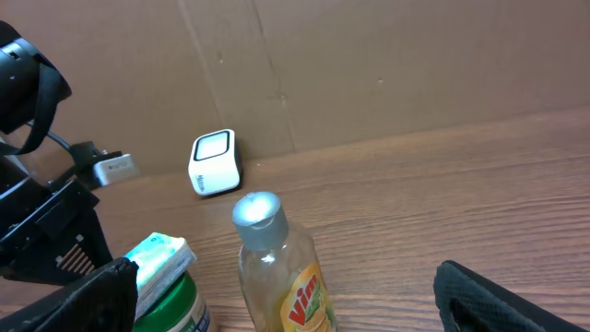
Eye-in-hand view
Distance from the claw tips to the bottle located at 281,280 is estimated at 9.8 cm.
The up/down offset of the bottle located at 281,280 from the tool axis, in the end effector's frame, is 7.2 cm down.
